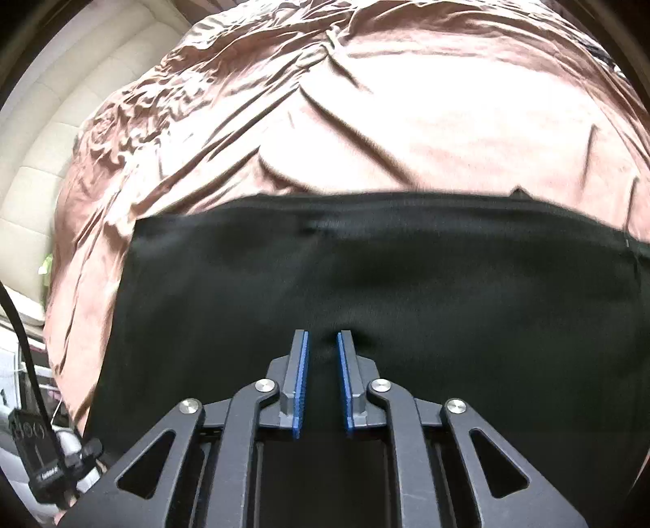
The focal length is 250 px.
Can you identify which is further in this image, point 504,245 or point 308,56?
point 308,56

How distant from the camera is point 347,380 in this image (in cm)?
8.3

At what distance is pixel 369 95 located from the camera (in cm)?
18.1

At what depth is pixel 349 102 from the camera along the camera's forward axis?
0.606 ft

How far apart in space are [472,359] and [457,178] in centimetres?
10.2

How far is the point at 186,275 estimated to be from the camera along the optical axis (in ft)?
0.512

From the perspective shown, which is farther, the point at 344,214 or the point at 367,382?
the point at 344,214

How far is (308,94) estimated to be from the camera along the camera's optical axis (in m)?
0.213

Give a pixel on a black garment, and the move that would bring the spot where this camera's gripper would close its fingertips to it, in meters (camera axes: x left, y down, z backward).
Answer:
(366, 276), offset (-0.020, -0.035, 0.007)

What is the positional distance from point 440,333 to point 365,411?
0.177 feet

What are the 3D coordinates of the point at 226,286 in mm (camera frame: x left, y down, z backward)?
(57, 7, -145)

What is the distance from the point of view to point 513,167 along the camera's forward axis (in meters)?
0.116

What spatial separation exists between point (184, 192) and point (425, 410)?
248 millimetres

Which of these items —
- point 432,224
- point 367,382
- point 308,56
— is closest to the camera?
point 367,382

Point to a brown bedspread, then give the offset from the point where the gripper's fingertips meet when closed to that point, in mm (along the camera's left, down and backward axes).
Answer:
(406, 122), offset (-60, -147, -26)

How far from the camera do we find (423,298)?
0.112 m

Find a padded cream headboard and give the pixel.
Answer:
[41,142]

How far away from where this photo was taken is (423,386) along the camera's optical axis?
0.327 ft

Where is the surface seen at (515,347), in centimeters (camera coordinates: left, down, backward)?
(-8.8, 3.4, -8.9)

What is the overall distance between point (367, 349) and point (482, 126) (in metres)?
0.166
